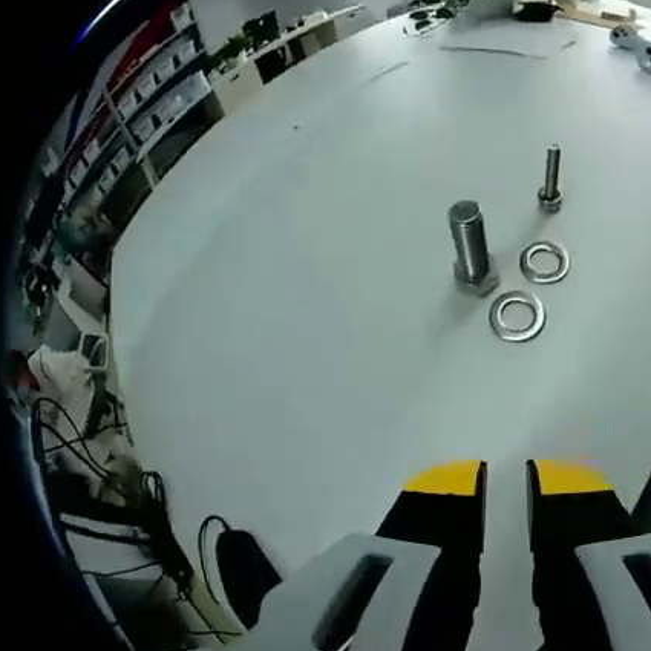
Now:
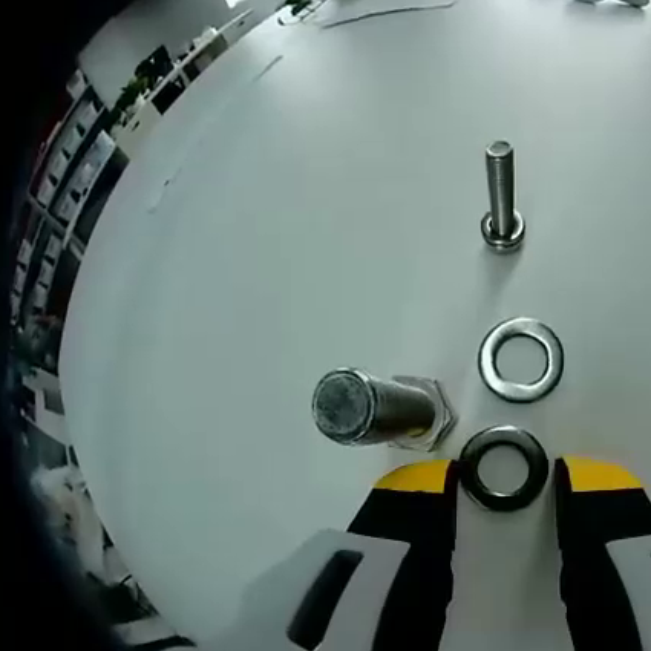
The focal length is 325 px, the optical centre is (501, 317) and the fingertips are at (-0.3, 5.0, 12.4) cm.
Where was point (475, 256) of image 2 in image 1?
[531, 210]
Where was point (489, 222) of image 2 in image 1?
[543, 192]
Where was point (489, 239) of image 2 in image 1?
[541, 200]
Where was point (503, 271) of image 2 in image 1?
[544, 220]
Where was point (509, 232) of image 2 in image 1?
[552, 197]
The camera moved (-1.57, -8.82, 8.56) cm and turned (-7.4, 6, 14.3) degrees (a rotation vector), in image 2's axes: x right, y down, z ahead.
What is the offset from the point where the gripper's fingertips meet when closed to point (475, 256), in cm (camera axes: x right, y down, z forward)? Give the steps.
In image 1: (531, 210)
Lens distortion: too large to triangulate
Depth by eye: about 15.4 cm
Right of the camera = (x - centre x) * depth / focal length = (475 - 501) * 15.4 / 325 = -1.2 cm
Down from the camera = (y - centre y) * depth / focal length = (256 - 317) * 15.4 / 325 = -2.9 cm
From the fingertips = (right, down, depth) - fingertips = (-1.2, -2.9, 15.4) - (-0.3, 5.0, 12.4) = (-0.9, -7.9, 3.0) cm
Between the fingers? no
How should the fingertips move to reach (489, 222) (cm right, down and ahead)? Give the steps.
In image 1: (543, 192)
Lens distortion: too large to triangulate
Depth by eye: about 14.4 cm
Right of the camera = (x - centre x) * depth / focal length = (489 - 501) * 14.4 / 325 = -0.5 cm
Down from the camera = (y - centre y) * depth / focal length = (222 - 317) * 14.4 / 325 = -4.2 cm
From the fingertips = (right, down, depth) - fingertips = (-0.5, -4.2, 14.4) - (-0.3, 5.0, 12.4) = (-0.2, -9.2, 2.0) cm
Between the fingers? no
